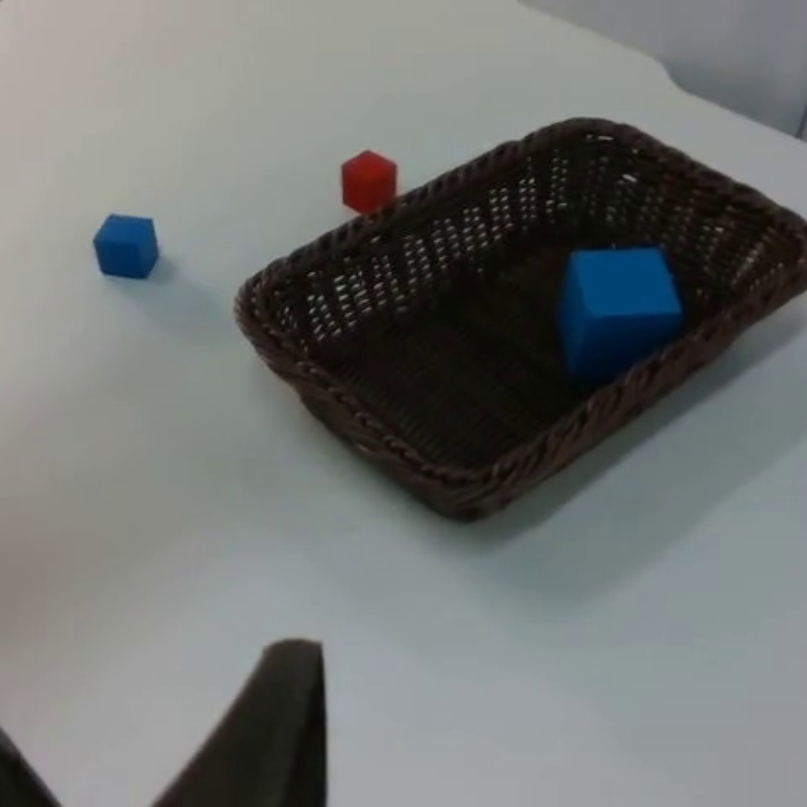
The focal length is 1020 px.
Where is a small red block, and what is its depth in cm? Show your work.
Location: (367, 175)
Edge pixels: (342, 182), (395, 182)
Apparent size = 395 - 342 = 53 px
Real size ≈ 3.6 cm
Depth = focal length × real size / apparent size = 1020 × 3.6 / 53 = 69.3 cm
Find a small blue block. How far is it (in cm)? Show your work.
Location: (125, 242)
Edge pixels: (94, 241), (159, 251)
Apparent size = √((159 - 94)² + (251 - 241)²) = 66 px
Real size ≈ 4.0 cm
Depth = focal length × real size / apparent size = 1020 × 4.0 / 66 = 61.8 cm
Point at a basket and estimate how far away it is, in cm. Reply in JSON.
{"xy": [409, 323], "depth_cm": 60.8}
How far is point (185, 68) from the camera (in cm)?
85.0
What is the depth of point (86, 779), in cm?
42.4
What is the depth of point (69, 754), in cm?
43.2
